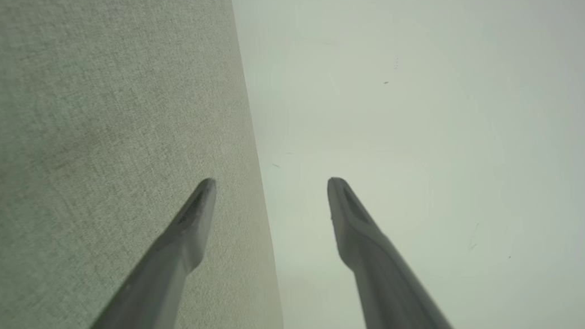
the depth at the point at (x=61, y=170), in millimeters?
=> about 112 mm
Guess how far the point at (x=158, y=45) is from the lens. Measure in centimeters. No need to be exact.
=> about 18 cm
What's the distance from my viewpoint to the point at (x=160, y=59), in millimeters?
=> about 186 mm
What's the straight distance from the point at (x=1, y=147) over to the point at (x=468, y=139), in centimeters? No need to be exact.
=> about 65 cm
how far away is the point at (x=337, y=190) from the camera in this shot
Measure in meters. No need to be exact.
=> about 0.10 m
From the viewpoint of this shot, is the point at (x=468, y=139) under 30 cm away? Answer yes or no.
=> no
